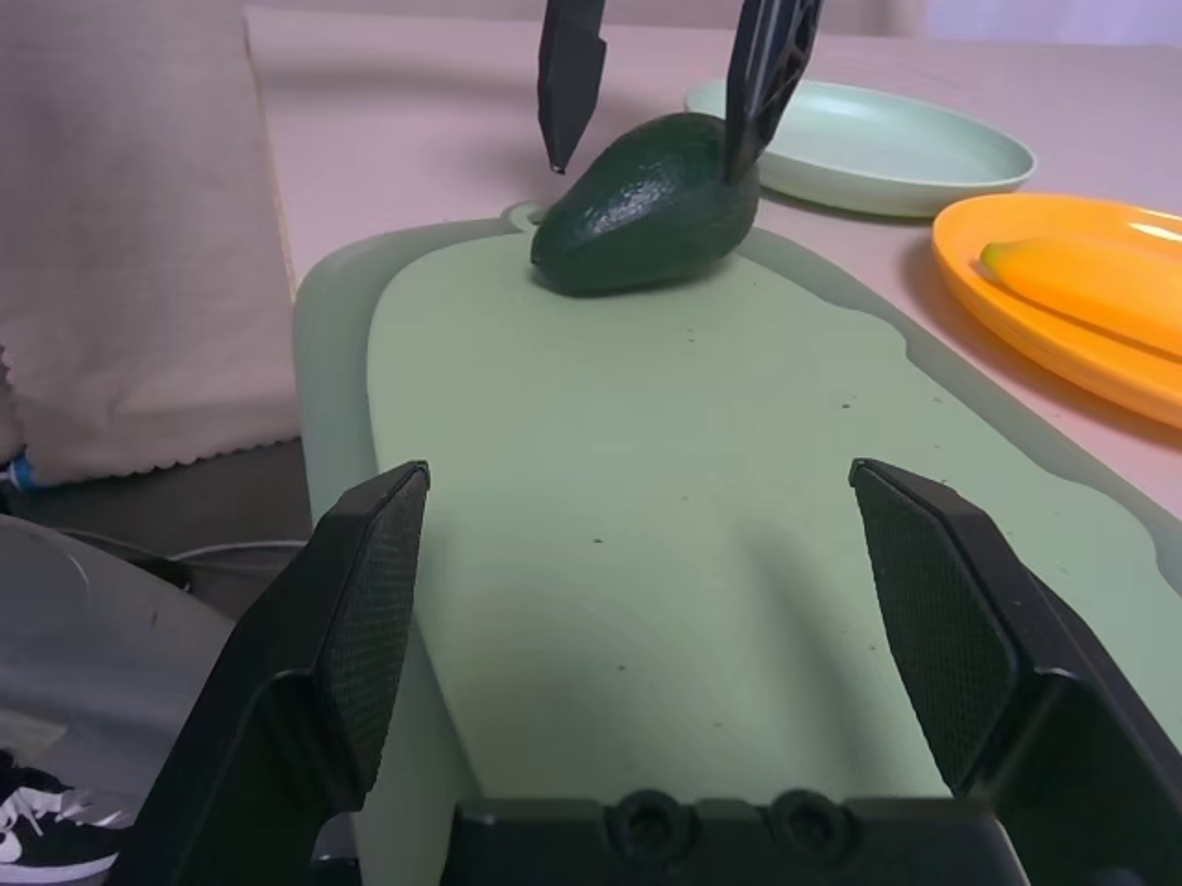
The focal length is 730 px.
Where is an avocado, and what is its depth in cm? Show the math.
Pixel: (654, 213)
Opposite edges: (546, 280), (723, 162)
Size in pixels = √((723 - 546)² + (280 - 162)²) = 213 px
Actual size ≈ 7.6 cm
Distance = focal length × actual size / size in pixels = 730 × 7.6 / 213 = 26.0 cm
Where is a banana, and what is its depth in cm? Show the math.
Pixel: (1121, 290)
Opposite edges: (1078, 322), (1091, 240)
Size in pixels = √((1091 - 1078)² + (322 - 240)²) = 83 px
Actual size ≈ 3.2 cm
Distance = focal length × actual size / size in pixels = 730 × 3.2 / 83 = 28.1 cm
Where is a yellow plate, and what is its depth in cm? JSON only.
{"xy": [1131, 377], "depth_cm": 23.5}
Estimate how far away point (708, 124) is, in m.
0.267
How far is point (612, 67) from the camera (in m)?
0.570
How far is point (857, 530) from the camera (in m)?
0.192
